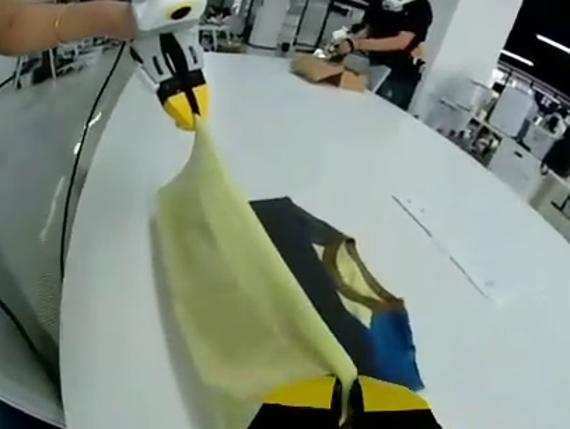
[request] The surface at (478, 415) closer than 10 cm to the lens?
A. Yes B. No
[reply] B. No
[request] Check which of the surface at (436, 269) and the surface at (292, 103) is farther from the camera.
A. the surface at (292, 103) B. the surface at (436, 269)
[reply] A. the surface at (292, 103)
[request] Depth estimate for the surface at (447, 65), please.
A. 129.9 cm B. 389.8 cm C. 225.0 cm D. 675.1 cm
[reply] C. 225.0 cm
[request] Please report the distance between the lens and the surface at (102, 195).
A. 138.5 cm B. 75.1 cm C. 22.1 cm D. 40.7 cm
[reply] D. 40.7 cm
